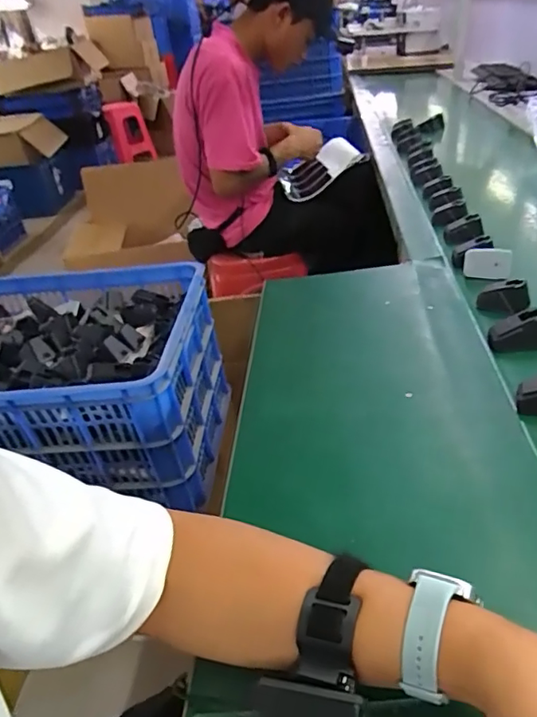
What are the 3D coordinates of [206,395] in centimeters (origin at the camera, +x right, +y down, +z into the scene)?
(-11.5, 7.5, 102.7)

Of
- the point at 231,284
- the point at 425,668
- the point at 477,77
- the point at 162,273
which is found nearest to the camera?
the point at 425,668

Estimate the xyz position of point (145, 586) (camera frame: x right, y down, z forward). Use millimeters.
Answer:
(-77, 145, 333)

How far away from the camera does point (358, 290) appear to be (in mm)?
806

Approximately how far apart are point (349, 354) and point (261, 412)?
5.73 inches

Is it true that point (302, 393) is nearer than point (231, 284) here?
Yes

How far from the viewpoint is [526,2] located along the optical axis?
2.239 m

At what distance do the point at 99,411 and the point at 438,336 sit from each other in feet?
1.616

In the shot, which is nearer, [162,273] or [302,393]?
[302,393]

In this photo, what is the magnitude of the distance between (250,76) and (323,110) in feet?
4.550

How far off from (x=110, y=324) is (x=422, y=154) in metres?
0.878

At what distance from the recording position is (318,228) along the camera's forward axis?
1.587 metres

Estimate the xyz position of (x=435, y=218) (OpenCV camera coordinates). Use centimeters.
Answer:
(32.3, -26.6, 99.2)

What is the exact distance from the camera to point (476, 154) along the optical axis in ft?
5.715

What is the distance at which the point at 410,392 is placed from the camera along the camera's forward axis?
0.568 metres

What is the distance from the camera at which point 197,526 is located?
1.243 ft

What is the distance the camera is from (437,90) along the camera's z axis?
2.471 metres

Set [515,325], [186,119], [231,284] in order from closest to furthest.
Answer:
[515,325], [186,119], [231,284]

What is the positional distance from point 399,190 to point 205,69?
0.597m

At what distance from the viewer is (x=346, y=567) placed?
1.062ft

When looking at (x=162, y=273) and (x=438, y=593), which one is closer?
(x=438, y=593)

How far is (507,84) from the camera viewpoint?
1.916 m

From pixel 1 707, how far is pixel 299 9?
1520 millimetres
